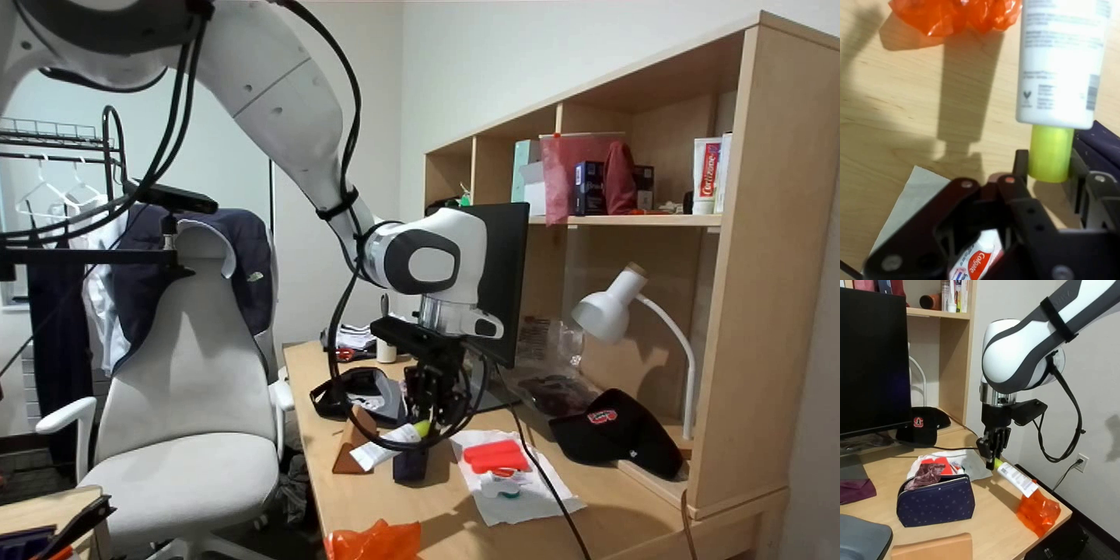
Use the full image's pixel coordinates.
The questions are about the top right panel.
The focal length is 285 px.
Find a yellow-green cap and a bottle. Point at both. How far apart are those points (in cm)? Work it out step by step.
Yellow-green cap: pixel (1050, 153), depth ≈ 15.1 cm
Bottle: pixel (1060, 82), depth ≈ 14.0 cm
Gap across the image ≈ 3.6 cm
Depth gap = 15.1 − 14.0 = 1.1 cm
Total distance = √(gap across the image² + depth gap²) = √(3.6² + 1.1²) = 3.8 cm
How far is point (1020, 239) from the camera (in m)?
0.09
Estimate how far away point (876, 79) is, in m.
0.27
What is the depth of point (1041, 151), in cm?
15.3
